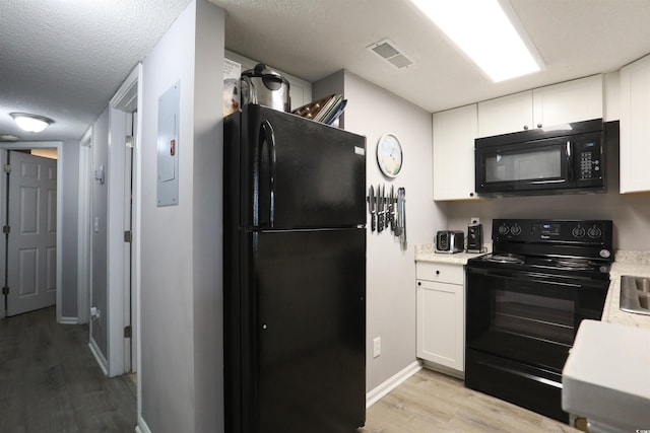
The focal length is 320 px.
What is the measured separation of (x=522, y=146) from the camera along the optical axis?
237 cm

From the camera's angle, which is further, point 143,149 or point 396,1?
point 143,149

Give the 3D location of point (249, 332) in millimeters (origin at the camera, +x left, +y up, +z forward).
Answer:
(296, -454, 1252)

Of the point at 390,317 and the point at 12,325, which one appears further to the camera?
the point at 12,325

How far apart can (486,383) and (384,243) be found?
1206 millimetres

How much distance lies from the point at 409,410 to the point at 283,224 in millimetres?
1617

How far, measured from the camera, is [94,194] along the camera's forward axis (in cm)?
302

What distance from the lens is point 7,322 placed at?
3.78 m

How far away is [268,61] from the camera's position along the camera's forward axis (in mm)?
1923

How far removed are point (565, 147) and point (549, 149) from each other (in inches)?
3.6

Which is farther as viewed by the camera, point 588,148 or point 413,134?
point 413,134

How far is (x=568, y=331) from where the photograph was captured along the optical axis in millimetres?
1975

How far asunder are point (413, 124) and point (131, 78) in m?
2.08

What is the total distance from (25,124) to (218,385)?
303 cm

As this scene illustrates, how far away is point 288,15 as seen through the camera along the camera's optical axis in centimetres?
149

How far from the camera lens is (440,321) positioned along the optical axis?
8.30 ft

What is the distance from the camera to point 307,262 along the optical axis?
1.43m

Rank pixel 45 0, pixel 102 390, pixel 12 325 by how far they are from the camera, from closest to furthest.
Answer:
pixel 45 0, pixel 102 390, pixel 12 325

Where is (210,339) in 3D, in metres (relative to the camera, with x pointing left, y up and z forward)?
(0.49, -0.53, 1.38)

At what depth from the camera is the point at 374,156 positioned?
2.23 meters

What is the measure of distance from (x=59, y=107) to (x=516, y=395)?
4.10m

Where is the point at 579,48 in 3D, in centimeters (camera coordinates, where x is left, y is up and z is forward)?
(-144, 95, 180)

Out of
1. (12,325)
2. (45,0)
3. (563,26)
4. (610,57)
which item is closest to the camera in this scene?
(45,0)
